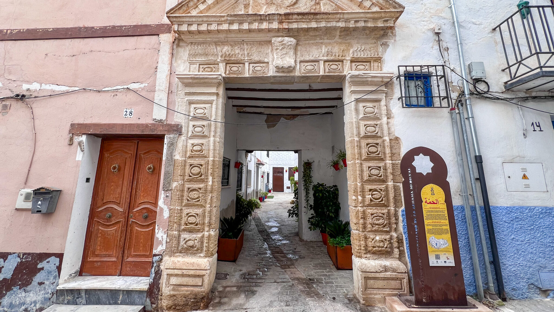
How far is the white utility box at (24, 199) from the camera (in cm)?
271.5
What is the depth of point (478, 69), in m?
2.848
